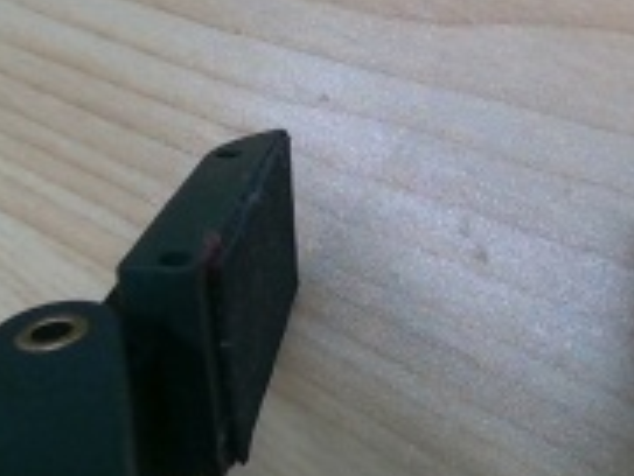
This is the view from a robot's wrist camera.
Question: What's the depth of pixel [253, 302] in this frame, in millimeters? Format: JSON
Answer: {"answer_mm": 82}

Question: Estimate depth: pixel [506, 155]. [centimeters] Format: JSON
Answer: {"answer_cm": 12.2}

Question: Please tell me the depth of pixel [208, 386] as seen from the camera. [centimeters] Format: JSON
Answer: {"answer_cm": 7.2}

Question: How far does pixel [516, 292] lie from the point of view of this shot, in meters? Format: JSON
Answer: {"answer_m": 0.113}

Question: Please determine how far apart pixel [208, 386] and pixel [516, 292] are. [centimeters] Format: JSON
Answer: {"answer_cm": 5.7}

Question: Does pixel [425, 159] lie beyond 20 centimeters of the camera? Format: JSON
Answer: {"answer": false}

